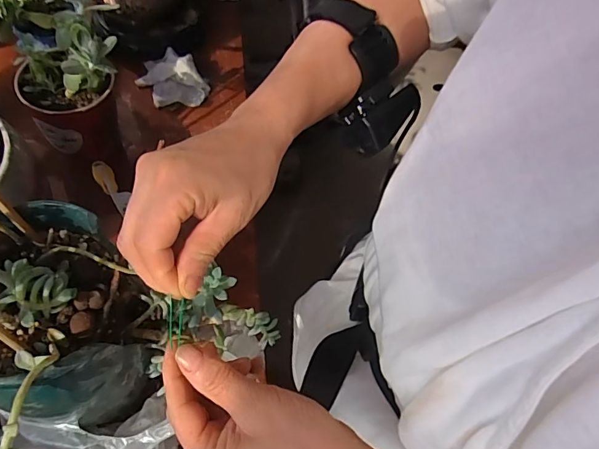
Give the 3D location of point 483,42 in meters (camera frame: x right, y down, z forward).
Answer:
(0.097, -0.099, 0.252)

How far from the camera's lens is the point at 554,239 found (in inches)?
8.30

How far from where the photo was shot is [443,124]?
0.859 ft

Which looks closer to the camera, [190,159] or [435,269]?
[190,159]

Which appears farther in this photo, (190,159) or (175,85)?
(175,85)

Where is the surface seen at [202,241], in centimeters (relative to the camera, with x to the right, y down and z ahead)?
(-5.8, 1.0, 24.8)

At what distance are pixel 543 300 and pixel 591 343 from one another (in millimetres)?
22

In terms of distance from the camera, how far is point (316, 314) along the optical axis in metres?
0.42

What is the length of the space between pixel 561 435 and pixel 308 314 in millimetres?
268

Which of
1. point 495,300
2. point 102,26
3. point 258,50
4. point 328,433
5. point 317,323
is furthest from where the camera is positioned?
point 258,50

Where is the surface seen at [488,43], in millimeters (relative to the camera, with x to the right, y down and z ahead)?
(98, -97, 249)

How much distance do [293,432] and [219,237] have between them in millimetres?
114

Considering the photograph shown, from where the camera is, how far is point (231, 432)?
243 mm

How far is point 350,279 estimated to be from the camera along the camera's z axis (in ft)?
1.31

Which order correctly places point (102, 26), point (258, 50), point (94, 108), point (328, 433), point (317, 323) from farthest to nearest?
point (258, 50) > point (102, 26) > point (94, 108) > point (317, 323) > point (328, 433)

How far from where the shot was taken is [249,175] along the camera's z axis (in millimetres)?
251

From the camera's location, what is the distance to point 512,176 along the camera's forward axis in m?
0.23

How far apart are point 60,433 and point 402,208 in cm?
32.3

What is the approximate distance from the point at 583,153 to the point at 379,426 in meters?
0.24

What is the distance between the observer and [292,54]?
312mm

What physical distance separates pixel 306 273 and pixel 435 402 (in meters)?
0.72

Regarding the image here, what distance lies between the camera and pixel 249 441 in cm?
23.5

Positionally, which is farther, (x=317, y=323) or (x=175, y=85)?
(x=175, y=85)
